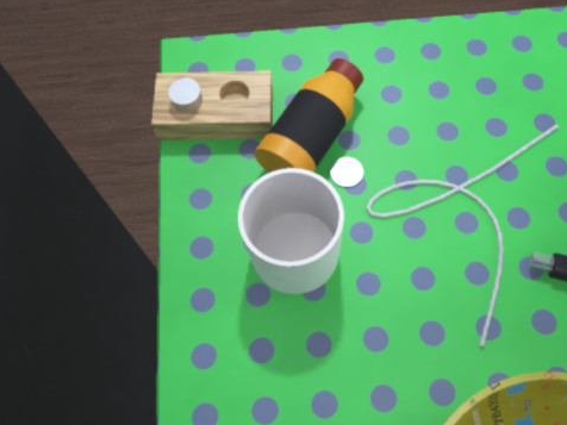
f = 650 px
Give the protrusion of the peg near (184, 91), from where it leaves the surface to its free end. About 0.5 inches
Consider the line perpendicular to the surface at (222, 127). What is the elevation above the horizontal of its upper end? About 2°
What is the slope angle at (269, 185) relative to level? About 89°
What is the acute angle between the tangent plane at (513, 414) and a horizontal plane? About 48°
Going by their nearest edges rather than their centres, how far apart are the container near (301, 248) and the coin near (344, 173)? About 1.3 inches
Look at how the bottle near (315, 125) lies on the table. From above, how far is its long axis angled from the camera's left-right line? About 58°
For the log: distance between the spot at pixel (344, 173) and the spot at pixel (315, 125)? About 2.0 inches
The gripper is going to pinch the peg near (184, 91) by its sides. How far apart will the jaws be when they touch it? About 0.9 inches
